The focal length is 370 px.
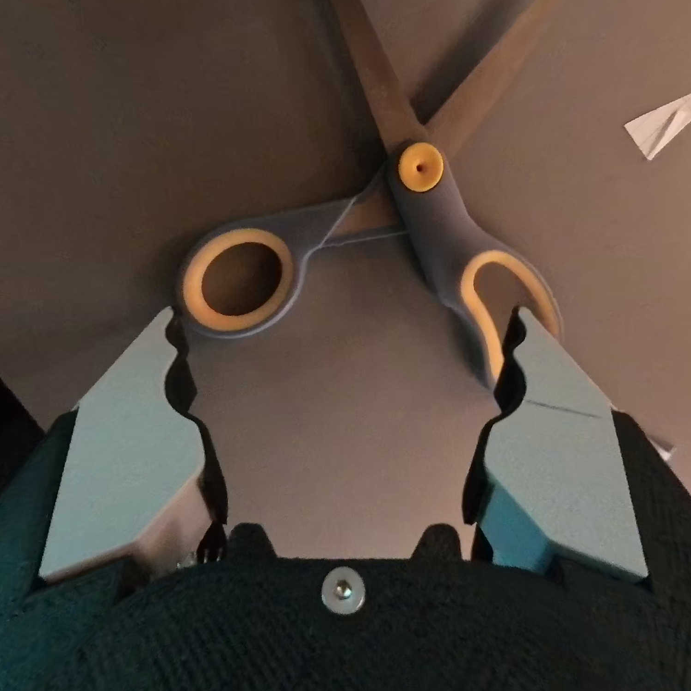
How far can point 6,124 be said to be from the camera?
13.6cm

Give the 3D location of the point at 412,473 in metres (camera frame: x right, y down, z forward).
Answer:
(0.032, 0.061, 0.182)

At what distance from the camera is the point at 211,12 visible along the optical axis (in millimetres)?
131

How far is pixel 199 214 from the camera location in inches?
5.81

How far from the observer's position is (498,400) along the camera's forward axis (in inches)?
4.25

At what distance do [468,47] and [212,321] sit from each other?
14.6 cm

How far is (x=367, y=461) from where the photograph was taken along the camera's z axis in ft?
0.59

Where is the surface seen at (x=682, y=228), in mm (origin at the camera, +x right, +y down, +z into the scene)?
(148, -52, 161)

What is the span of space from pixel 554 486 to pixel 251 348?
12.5 centimetres

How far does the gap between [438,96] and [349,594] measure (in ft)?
0.54

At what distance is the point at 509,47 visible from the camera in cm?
13.9

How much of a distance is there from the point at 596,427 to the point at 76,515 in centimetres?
10.1

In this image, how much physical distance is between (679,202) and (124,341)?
0.803ft

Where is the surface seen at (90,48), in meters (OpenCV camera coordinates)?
(-0.092, -0.108, 0.131)

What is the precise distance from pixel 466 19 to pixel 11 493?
0.20 meters

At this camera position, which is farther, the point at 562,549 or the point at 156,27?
the point at 156,27

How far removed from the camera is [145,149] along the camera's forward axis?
141 millimetres

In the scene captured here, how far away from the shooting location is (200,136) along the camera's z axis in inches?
5.54

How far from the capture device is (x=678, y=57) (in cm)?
14.3
